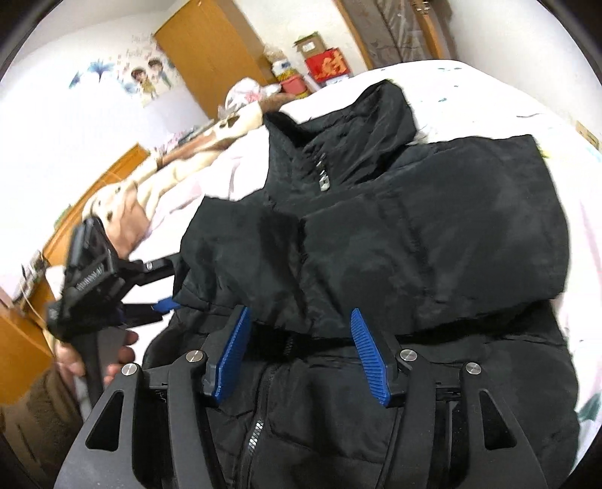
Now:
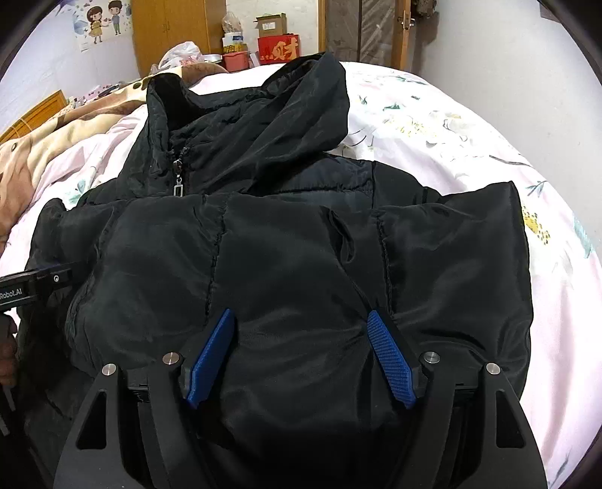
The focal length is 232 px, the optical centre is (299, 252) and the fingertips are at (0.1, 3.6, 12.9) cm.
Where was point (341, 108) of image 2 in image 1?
[409, 114]
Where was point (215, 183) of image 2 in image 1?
[351, 171]
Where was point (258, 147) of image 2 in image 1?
[372, 146]
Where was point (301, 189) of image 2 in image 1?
[403, 164]
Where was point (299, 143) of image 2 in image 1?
[394, 139]
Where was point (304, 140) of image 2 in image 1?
[396, 137]
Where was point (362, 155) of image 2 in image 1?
[432, 140]
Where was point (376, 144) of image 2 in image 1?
[440, 130]
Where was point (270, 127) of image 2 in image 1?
[373, 134]
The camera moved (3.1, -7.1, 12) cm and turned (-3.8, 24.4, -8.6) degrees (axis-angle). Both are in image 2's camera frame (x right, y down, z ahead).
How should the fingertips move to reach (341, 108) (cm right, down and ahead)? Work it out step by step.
Match in image 1: (409, 114)
Lens distortion: too large to triangulate
Estimated depth ≈ 17.7 cm
Right of the camera ≈ 3.8 cm
Down from the camera ≈ -12.9 cm
Offset = (right, down, depth) - fingertips = (3.8, -12.9, 17.7) - (0.1, 3.6, 12.9) = (3.7, -16.5, 4.8) cm
Is that point where the fingertips would close? no
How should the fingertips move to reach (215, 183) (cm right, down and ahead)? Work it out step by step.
Match in image 1: (351, 171)
Lens distortion: too large to triangulate
Estimated depth ≈ 18.1 cm
Right of the camera ≈ -7.1 cm
Down from the camera ≈ -5.8 cm
Offset = (right, down, depth) - fingertips = (-7.1, -5.8, 18.1) - (0.1, 3.6, 12.9) = (-7.2, -9.4, 5.2) cm
Is that point where the fingertips would close? no
